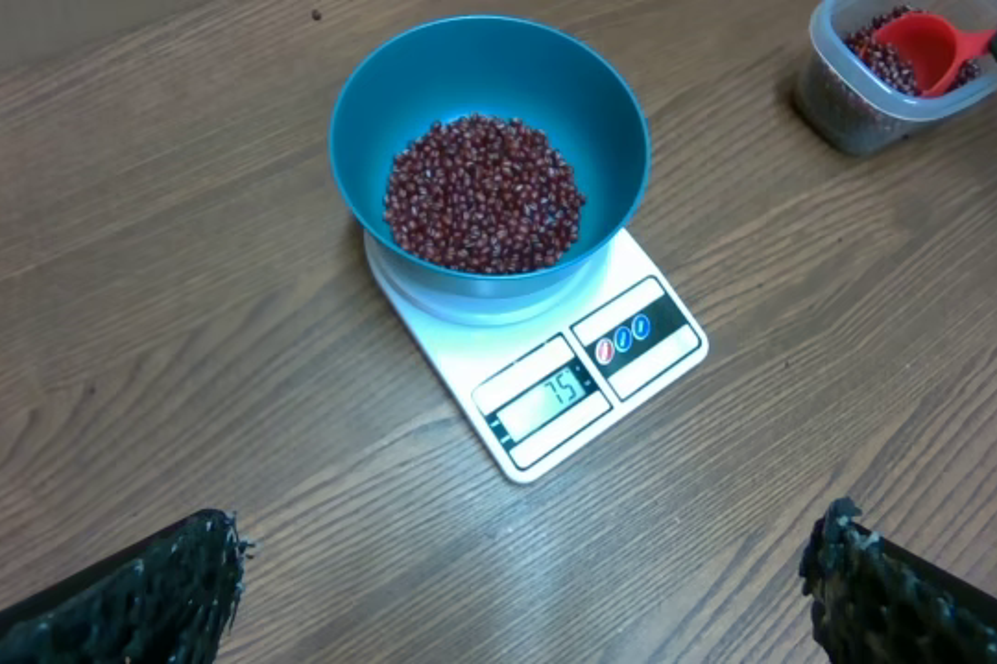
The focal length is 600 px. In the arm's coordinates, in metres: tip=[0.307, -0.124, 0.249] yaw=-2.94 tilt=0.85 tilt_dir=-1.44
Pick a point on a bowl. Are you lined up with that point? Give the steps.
Bowl: pixel (490, 65)
Going straight down, the gripper lands at: (488, 571)
Error right in the picture ≈ -0.012 m
Error up in the picture ≈ 0.281 m
Picture right, in the arm's axes = (cos(yaw), sin(yaw)) = (cos(-2.94), sin(-2.94)) = (-0.980, -0.200)
Picture up, in the arm's axes = (-sin(yaw), cos(yaw)) = (0.200, -0.980)
Move = error right * picture right + error up * picture up = -0.012 * (-0.980, -0.200) + 0.281 * (0.200, -0.980) = (0.068, -0.273) m
Target = tip + move = (0.307, -0.124) + (0.068, -0.273) = (0.375, -0.397) m
Length of the move = sqrt(0.068^2 + (-0.273)^2) = 0.281 m
Lined up (within 0.02 m)? 0.281 >= 0.02, so no
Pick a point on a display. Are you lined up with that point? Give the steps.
Display: pixel (556, 393)
Going straight down, the gripper lands at: (488, 571)
Error right in the picture ≈ 0.036 m
Error up in the picture ≈ 0.098 m
Picture right, in the arm's axes = (cos(yaw), sin(yaw)) = (cos(-2.94), sin(-2.94)) = (-0.980, -0.200)
Picture up, in the arm's axes = (-sin(yaw), cos(yaw)) = (0.200, -0.980)
Move = error right * picture right + error up * picture up = 0.036 * (-0.980, -0.200) + 0.098 * (0.200, -0.980) = (-0.016, -0.103) m
Target = tip + move = (0.307, -0.124) + (-0.016, -0.103) = (0.291, -0.227) m
Length of the move = sqrt((-0.016)^2 + (-0.103)^2) = 0.104 m
Lined up (within 0.02 m)? 0.104 >= 0.02, so no
